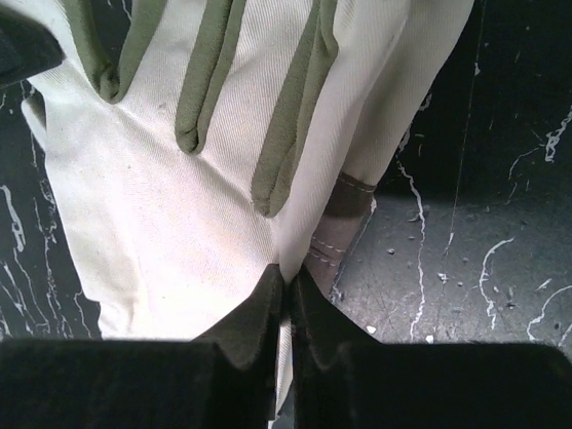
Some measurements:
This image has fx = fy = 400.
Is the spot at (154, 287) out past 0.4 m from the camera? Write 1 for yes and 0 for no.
0

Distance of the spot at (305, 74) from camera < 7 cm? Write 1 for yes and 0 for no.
0

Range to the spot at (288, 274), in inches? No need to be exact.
Roughly 5 in from the viewpoint.

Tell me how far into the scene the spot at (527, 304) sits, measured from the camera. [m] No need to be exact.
I'd estimate 0.15 m.

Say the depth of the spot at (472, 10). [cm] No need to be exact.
13 cm.

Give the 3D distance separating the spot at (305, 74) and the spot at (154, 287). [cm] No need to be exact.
About 12 cm apart.

